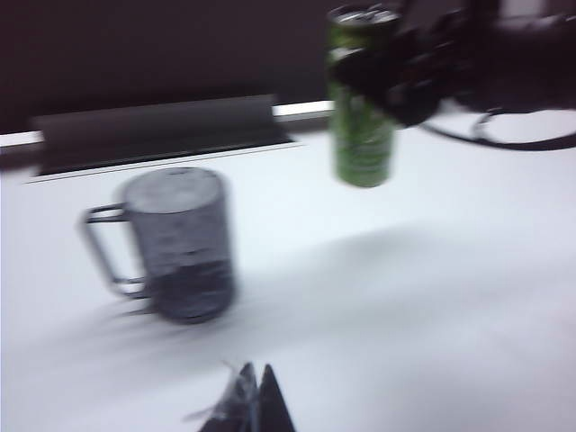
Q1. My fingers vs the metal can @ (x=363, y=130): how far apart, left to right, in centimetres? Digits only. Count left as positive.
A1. -6.1

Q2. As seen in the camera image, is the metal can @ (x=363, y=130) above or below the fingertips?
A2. above

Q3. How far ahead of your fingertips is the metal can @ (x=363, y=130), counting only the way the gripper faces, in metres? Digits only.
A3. 0.257

